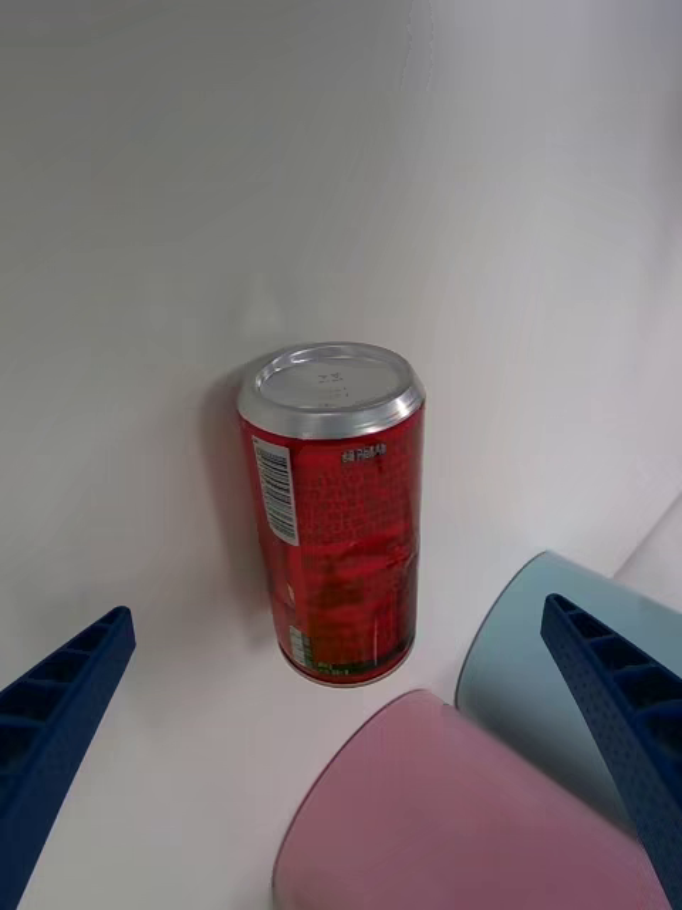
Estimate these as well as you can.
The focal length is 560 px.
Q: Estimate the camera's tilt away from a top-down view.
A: 52 degrees
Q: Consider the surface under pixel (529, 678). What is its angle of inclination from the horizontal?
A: 85 degrees
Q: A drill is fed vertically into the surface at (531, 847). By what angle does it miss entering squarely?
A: 86 degrees
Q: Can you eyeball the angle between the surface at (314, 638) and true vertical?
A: 25 degrees
